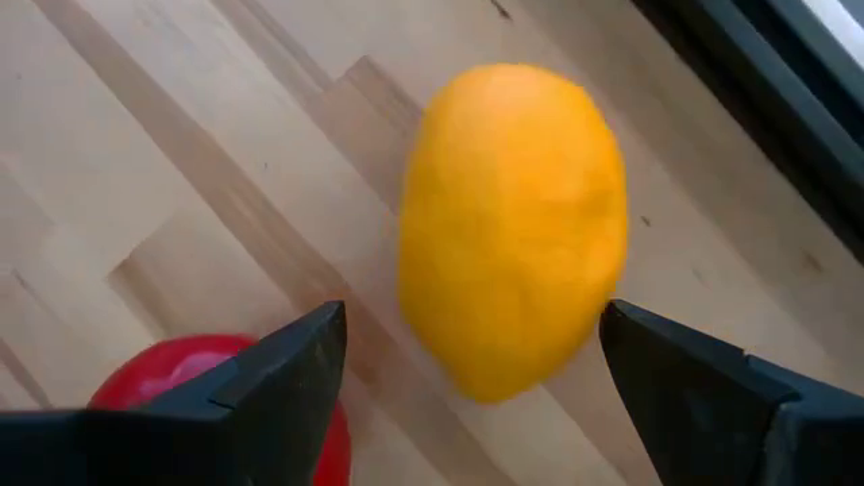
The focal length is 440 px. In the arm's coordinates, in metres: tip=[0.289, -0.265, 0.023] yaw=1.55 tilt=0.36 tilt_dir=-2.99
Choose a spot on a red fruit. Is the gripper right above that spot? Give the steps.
Red fruit: at (146, 370)
Spot straight below the gripper: (482, 318)
Offset right in the picture ≈ -0.081 m
Offset up in the picture ≈ -0.012 m
Picture right, in the arm's axes = (cos(yaw), sin(yaw)) = (cos(1.55), sin(1.55)) = (0.021, 1.000)
Picture up, in the arm's axes = (-sin(yaw), cos(yaw)) = (-1.000, 0.021)
Move = offset right × picture right + offset up × picture up = -0.081 × (0.021, 1.000) + (-0.012) × (-1.000, 0.021) = (0.010, -0.081) m
Goal = tip + move = (0.289, -0.265) + (0.010, -0.081) = (0.299, -0.346) m
Length of the move = √(0.010² + (-0.081)²) = 0.082 m
Lined up (within 0.02 m)? 0.082 ≥ 0.02, so no
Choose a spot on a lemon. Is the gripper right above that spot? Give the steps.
Lemon: at (510, 226)
Spot straight below the gripper: (482, 318)
Offset right in the picture ≈ 0.006 m
Offset up in the picture ≈ 0.022 m
Picture right, in the arm's axes = (cos(yaw), sin(yaw)) = (cos(1.55), sin(1.55)) = (0.021, 1.000)
Picture up, in the arm's axes = (-sin(yaw), cos(yaw)) = (-1.000, 0.021)
Move = offset right × picture right + offset up × picture up = 0.006 × (0.021, 1.000) + 0.022 × (-1.000, 0.021) = (-0.022, 0.006) m
Goal = tip + move = (0.289, -0.265) + (-0.022, 0.006) = (0.267, -0.259) m
Length of the move = √((-0.022)² + 0.006²) = 0.023 m
Lined up (within 0.02 m)? 0.023 ≥ 0.02, so no
